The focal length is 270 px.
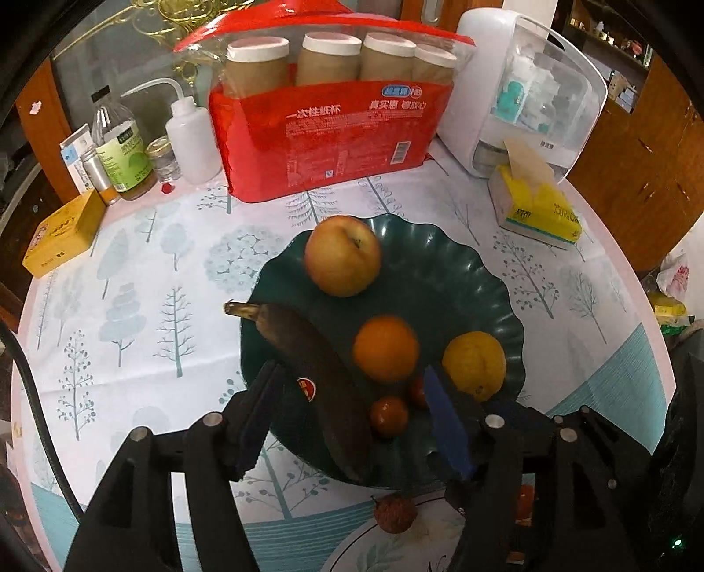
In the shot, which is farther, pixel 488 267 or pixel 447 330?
pixel 488 267

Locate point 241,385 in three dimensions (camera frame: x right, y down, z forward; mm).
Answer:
(-88, 71, 200)

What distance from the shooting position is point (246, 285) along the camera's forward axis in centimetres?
24.6

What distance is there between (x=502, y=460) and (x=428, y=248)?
230 millimetres

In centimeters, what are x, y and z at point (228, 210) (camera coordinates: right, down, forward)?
(-14.8, -10.7, 29.4)

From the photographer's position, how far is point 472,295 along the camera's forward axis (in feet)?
0.800

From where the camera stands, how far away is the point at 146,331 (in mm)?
211

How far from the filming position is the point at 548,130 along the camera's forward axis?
0.885 ft

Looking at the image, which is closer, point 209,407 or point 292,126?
point 209,407

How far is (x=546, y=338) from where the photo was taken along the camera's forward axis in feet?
0.787

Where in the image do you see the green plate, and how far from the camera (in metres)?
(493, 282), 0.239 metres

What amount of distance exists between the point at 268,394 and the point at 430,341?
6.42 inches

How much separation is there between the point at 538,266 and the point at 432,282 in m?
0.171

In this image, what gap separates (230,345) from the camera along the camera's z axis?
0.216 meters

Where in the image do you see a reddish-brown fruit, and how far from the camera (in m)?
(395,514), 0.139 m

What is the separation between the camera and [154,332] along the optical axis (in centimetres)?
21.2

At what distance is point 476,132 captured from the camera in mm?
294

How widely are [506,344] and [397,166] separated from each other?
270 millimetres

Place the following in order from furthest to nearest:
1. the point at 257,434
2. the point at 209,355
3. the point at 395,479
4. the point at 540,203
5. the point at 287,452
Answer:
1. the point at 540,203
2. the point at 209,355
3. the point at 287,452
4. the point at 395,479
5. the point at 257,434
